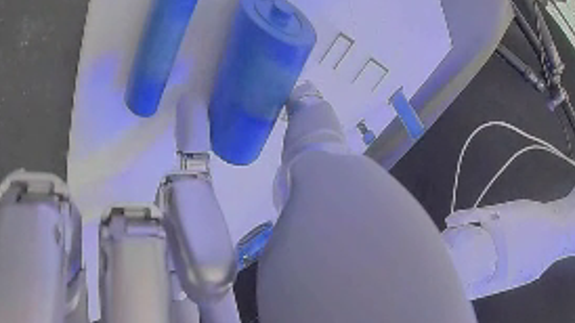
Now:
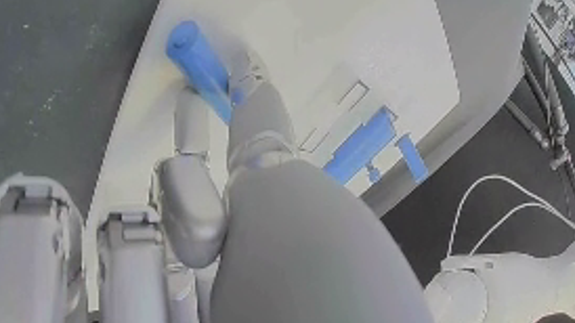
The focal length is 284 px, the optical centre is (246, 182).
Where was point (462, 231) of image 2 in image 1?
[464, 184]
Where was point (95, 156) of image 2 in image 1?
[57, 162]
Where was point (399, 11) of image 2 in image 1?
out of view
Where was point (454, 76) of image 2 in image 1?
[444, 22]
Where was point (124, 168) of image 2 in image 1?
[91, 170]
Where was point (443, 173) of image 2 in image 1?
[440, 126]
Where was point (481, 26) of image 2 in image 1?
out of view
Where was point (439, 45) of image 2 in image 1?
out of view
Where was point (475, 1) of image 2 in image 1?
out of view
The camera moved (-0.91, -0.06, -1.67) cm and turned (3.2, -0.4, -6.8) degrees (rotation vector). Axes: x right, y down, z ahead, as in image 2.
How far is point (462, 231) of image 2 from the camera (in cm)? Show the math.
In image 1: (464, 184)
Lens distortion: too large to triangulate
Depth: about 69.3 cm
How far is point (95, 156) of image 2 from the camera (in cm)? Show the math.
In image 1: (57, 162)
Lens distortion: too large to triangulate
Depth: about 13.4 cm
